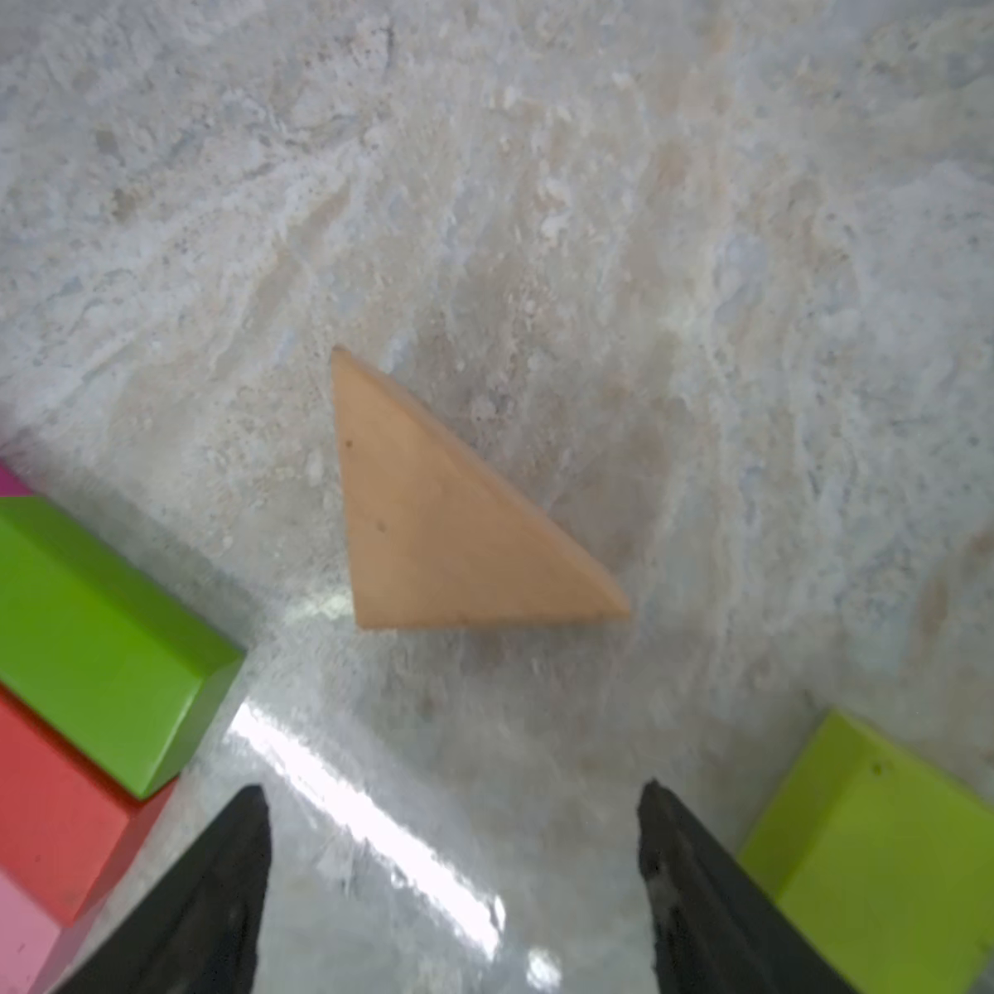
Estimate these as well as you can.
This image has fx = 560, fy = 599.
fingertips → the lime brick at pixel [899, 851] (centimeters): 6.9
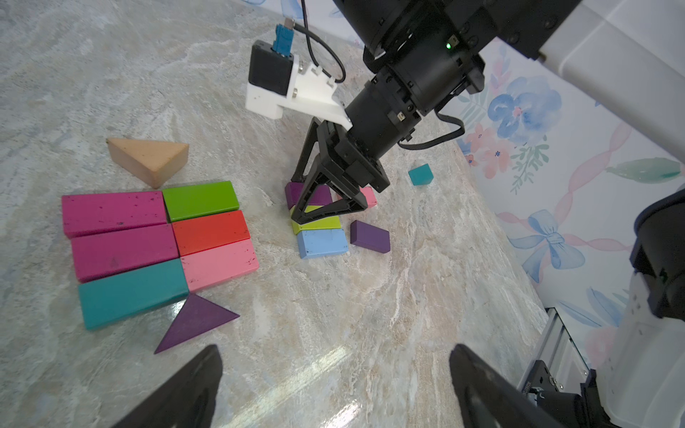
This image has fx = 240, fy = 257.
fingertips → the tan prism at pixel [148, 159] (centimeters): 21.3
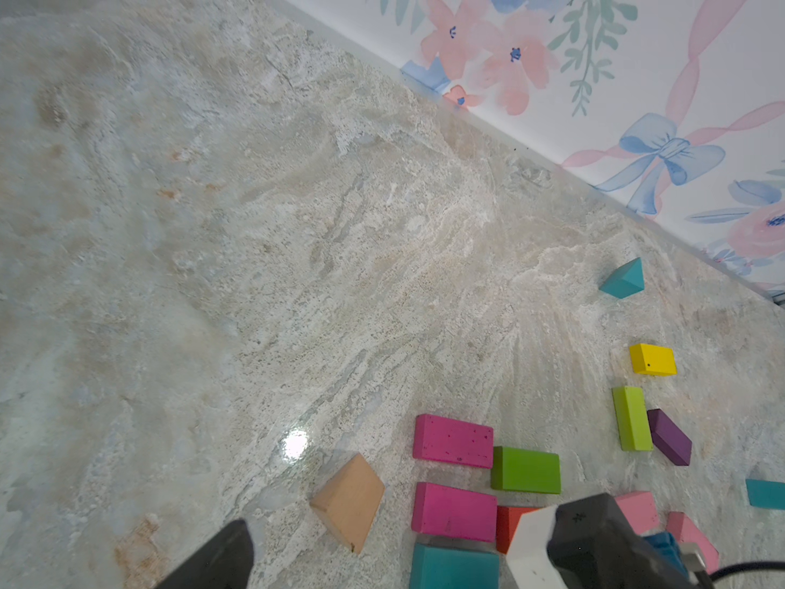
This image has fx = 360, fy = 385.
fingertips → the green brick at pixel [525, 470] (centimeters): 20.9
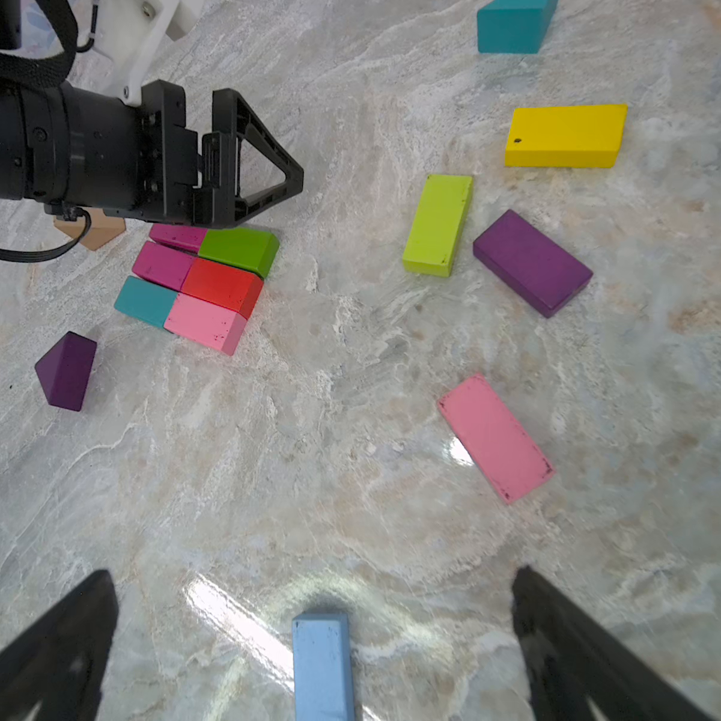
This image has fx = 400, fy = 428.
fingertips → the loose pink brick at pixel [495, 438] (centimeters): 14.9
